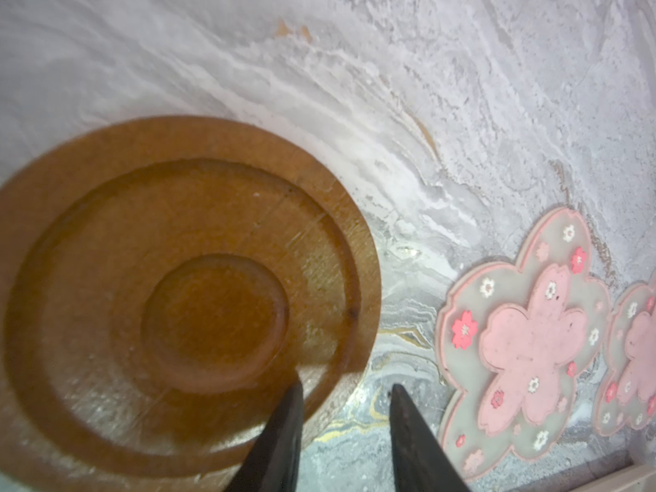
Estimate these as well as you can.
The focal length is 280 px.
[request] Depth of the pink flowers at x=527, y=336 from the viewer (inches)?
[reply] Roughly 6.0in
[request] I need to know which of the brown disc at x=161, y=294 and the spot at x=550, y=353 is farther from the camera.
[reply] The spot at x=550, y=353
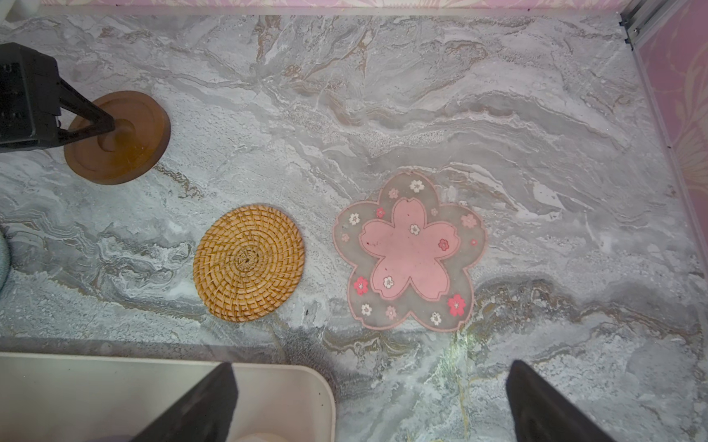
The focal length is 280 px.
[request] Depth of the spot at x=102, y=377 from the viewer (inches)?
[reply] Roughly 10.1in
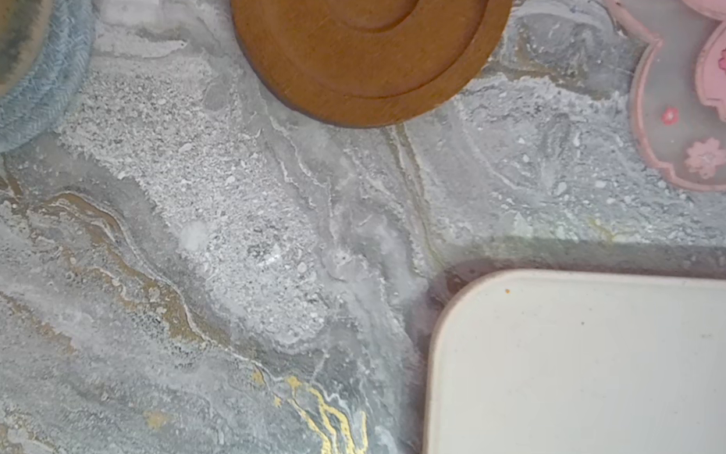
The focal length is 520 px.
[request] Depth of the spot at x=725, y=329 from the viewer (inches)?
[reply] Roughly 10.1in
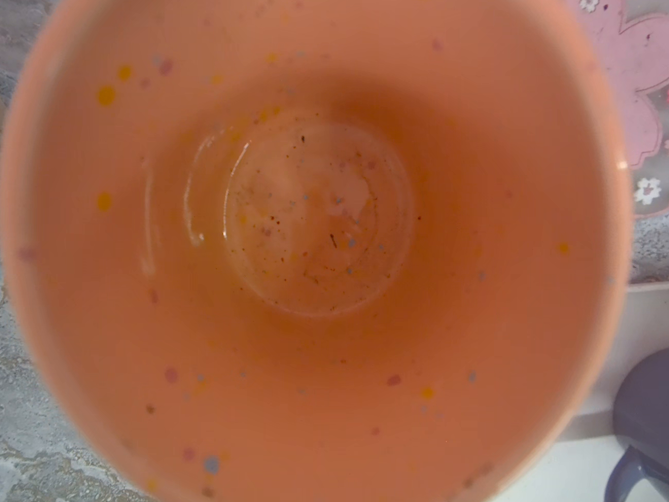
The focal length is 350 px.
[request] Depth of the spot at x=536, y=497 from the viewer (inches)?
[reply] Roughly 8.5in
